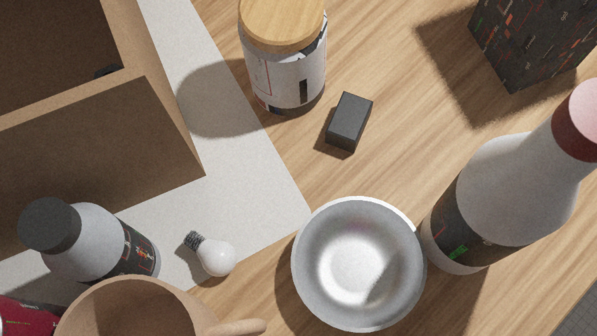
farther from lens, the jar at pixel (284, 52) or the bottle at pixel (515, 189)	The jar.
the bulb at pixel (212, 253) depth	397 mm.
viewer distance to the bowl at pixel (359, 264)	413 mm.
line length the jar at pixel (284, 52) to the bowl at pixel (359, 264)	172 mm.
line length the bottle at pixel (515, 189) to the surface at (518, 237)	36 mm.
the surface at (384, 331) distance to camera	400 mm.
